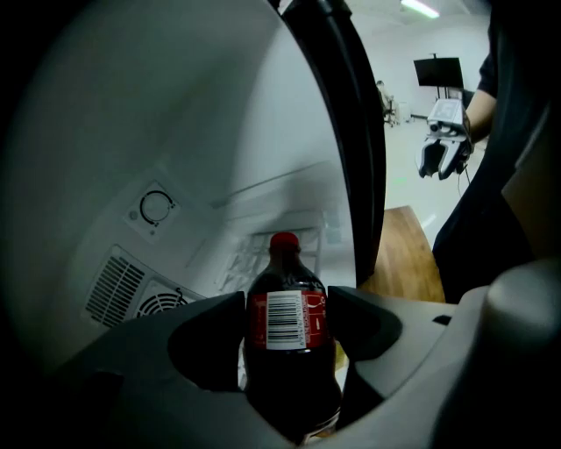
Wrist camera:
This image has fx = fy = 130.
[request] Tell me the distance between the camera and point <296, 168>. Reply in plain English.
[reply] The image puts point <296, 168> at a depth of 13.4 centimetres.
[request] Give me the depth of point <178, 299>. Reply in plain English.
[reply] The estimated depth of point <178, 299> from the camera is 15.5 centimetres.
[request] depth check: point <266, 177> vs point <299, 291>, which is farther
Reply in plain English.
[reply] Of point <266, 177> and point <299, 291>, the more remote from the camera is point <266, 177>.
[request] Please determine how far apart point <290, 115> and point <187, 181> are. Reply in plain English.
[reply] In the real scene, point <290, 115> and point <187, 181> are separated by 16.4 centimetres, point to point.
